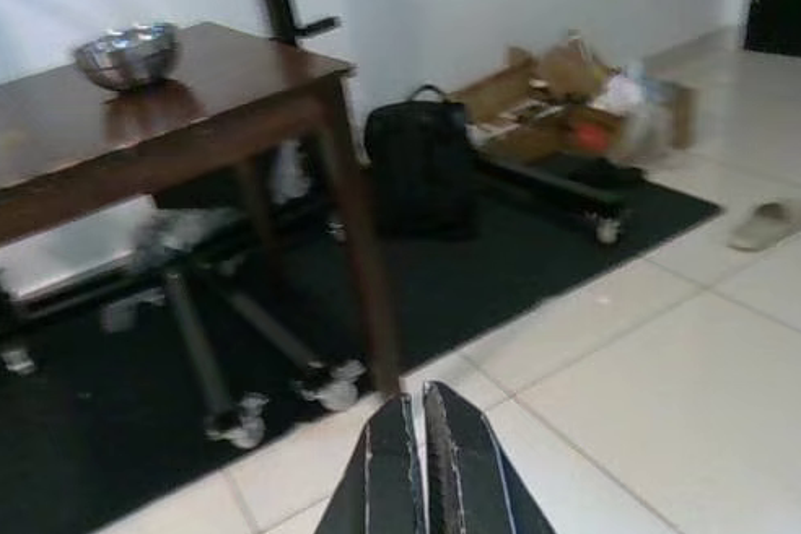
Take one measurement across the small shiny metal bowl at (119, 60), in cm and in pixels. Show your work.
Actual size ~ 13.3 cm
Opposite edges: (81, 71), (177, 45)
Size in pixels = sqrt((177 - 81)**2 + (71 - 45)**2) = 99 px
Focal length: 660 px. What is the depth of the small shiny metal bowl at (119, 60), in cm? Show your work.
Depth = focal length * actual size / size in pixels = 660 * 13.3 / 99 = 88.7 cm
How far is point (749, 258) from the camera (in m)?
1.33
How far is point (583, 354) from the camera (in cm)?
120.5
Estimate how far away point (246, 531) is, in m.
1.03
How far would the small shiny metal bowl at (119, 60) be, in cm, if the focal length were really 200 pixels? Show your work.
Depth = focal length * actual size / size in pixels = 200 * 13.3 / 99 = 26.9 cm
